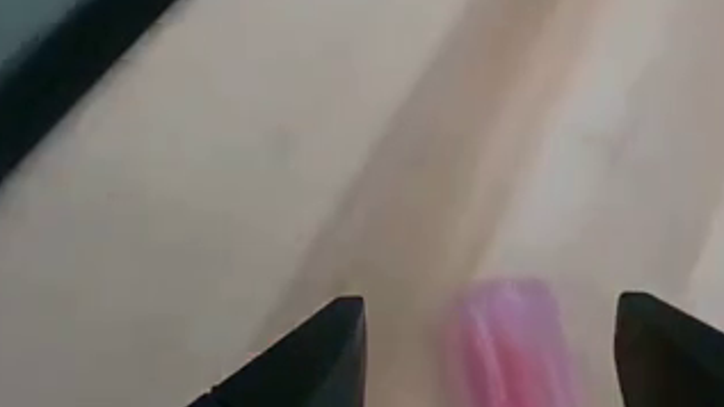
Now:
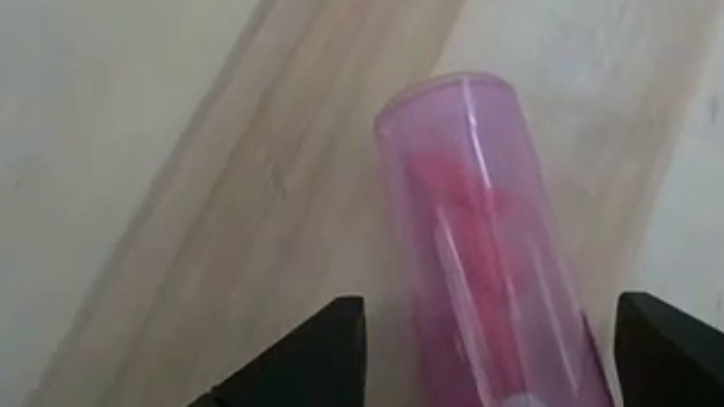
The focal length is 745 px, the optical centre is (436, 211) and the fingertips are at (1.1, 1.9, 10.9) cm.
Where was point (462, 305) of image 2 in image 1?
out of view
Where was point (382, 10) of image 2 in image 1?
[443, 205]
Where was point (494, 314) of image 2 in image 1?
out of view
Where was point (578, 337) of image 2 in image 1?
out of view
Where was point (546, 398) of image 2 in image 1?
out of view
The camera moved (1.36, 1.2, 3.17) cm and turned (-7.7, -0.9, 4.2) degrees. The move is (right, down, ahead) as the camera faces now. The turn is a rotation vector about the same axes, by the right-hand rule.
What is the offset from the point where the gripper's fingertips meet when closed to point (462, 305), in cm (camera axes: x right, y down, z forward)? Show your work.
Same point in image 1: out of view, so can't triangulate
Depth ≈ 11.0 cm
Right of the camera = (x − centre x) × depth ÷ focal length = (462 − 436) × 11.0 ÷ 745 = 0.4 cm
Down from the camera = (y − centre y) × depth ÷ focal length = (305 − 211) × 11.0 ÷ 745 = 1.4 cm
From the fingertips = (right, down, depth) − fingertips = (0.4, 1.4, 11.0) − (1.1, 1.9, 10.9) = (-0.7, -0.5, 0.1) cm
Between the fingers? yes
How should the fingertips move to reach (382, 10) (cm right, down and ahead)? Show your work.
Same point in image 1: (443, 205)
Lens distortion: small
With the camera's turn undone = (443, 205) rotated by (7.7, 0.9, -4.2) degrees = (451, 103)
Parallax in y = 103 − 10 = 93 px
Pixels from centre = 103 − 211 = -108 px
Depth = (focal length × move down − pixels from centre × move ahead) ÷ parallax = (745 × 1.2 − (-108) × 3.17) ÷ 93 = (894 − (-342.36)) ÷ 93 = 1236.36 ÷ 93 = 13.3 cm
Right of the camera = (x − centre x) × depth ÷ focal length = (382 − 436) × 13.3 ÷ 745 = -1.0 cm
Down from the camera = (y − centre y) × depth ÷ focal length = (10 − 211) × 13.3 ÷ 745 = -3.6 cm
From the fingertips = (right, down, depth) − fingertips = (-1.0, -3.6, 13.3) − (1.1, 1.9, 10.9) = (-2.1, -5.5, 2.4) cm
Between the fingers? no
